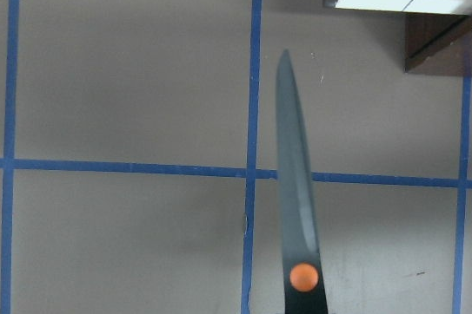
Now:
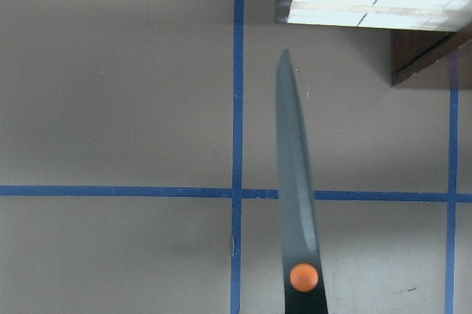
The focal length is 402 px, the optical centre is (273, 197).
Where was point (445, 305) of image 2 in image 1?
[453, 290]
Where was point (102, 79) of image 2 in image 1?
[122, 59]
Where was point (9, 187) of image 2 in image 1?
[32, 162]
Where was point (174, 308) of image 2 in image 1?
[187, 284]
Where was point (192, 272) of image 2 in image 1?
[205, 249]
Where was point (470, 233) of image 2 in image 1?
out of view
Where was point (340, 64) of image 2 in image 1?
[354, 49]
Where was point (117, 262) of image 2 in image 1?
[133, 237]
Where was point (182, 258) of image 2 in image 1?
[196, 236]
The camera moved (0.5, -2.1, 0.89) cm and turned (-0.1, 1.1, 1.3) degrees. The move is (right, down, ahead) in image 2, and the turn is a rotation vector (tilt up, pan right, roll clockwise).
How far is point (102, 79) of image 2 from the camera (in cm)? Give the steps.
In image 1: (122, 59)
Lens distortion: small
Without the rotation = (122, 59) rotated by (0.1, -1.1, -1.3) degrees = (110, 61)
Shift in y = 61 − 79 = -18 px
Pixels from centre = 61 − 197 = -136 px
Depth = (focal length × move down − pixels from centre × move ahead) ÷ shift = (402 × (-2.1) − (-136) × 0.89) ÷ (-18) = (-844.2 − (-121.04)) ÷ (-18) = -723.16 ÷ (-18) = 40.2 cm
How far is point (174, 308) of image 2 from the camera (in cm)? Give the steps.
In image 1: (187, 284)
Lens distortion: small
Without the rotation = (187, 284) rotated by (0.1, -1.1, -1.3) degrees = (181, 286)
Shift in y = 286 − 308 = -22 px
Pixels from centre = 286 − 197 = 89 px
Depth = (focal length × move down − pixels from centre × move ahead) ÷ shift = (402 × (-2.1) − 89 × 0.89) ÷ (-22) = (-844.2 − 79.21) ÷ (-22) = -923.41 ÷ (-22) = 42.0 cm
